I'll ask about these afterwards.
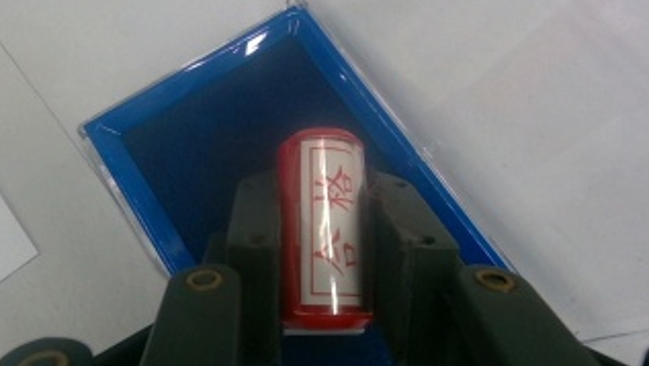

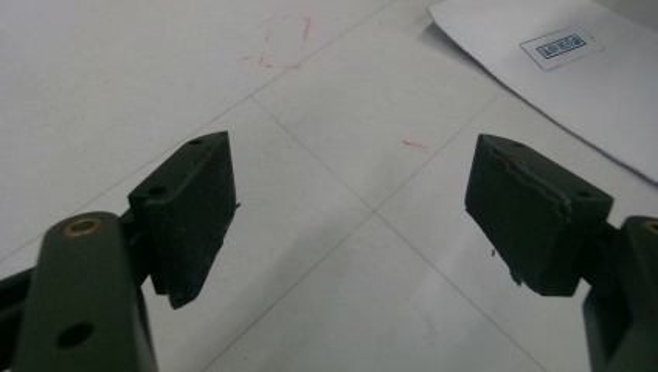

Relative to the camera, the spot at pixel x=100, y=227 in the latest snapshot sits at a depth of 7.2 centimeters.
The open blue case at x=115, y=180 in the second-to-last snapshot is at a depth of 12.9 centimeters.
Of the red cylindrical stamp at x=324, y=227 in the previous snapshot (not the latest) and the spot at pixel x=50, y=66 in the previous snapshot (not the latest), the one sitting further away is the spot at pixel x=50, y=66 in the previous snapshot (not the latest).
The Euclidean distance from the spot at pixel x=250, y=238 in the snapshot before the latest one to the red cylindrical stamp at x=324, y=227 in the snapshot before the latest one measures 1.7 centimeters.
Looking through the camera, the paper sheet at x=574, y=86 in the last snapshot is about 18.3 centimeters away.
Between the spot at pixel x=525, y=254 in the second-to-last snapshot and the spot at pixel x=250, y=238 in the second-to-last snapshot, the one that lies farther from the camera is the spot at pixel x=525, y=254 in the second-to-last snapshot.
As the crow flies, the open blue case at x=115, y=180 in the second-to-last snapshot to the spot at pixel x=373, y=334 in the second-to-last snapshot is 8.8 centimeters.
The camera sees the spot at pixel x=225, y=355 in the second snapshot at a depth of 12.6 centimeters.
